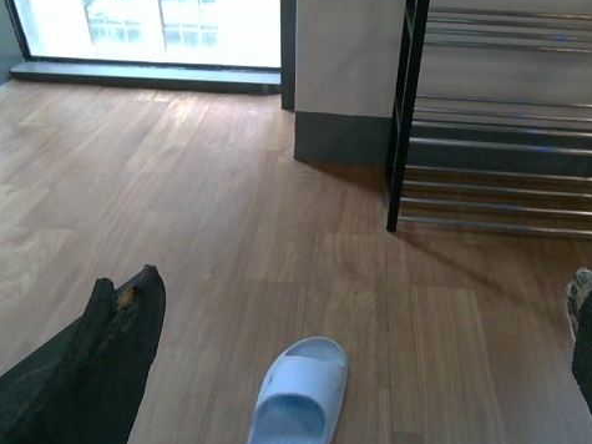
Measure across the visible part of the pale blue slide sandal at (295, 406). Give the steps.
Actual span ≈ 9.5 cm
Endpoints: (259, 398), (337, 417)
Span in the image = sqrt((337 - 259)^2 + (417 - 398)^2) = 80 px
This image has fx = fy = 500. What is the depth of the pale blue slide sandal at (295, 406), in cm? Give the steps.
Depth = focal length * actual span / span in the image = 500 * 9.5 / 80 = 59.4 cm
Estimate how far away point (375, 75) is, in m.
0.925
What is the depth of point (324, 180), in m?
1.007
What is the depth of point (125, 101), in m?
1.319
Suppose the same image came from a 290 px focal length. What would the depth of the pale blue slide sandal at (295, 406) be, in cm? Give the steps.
Depth = focal length * actual span / span in the image = 290 * 9.5 / 80 = 34.4 cm
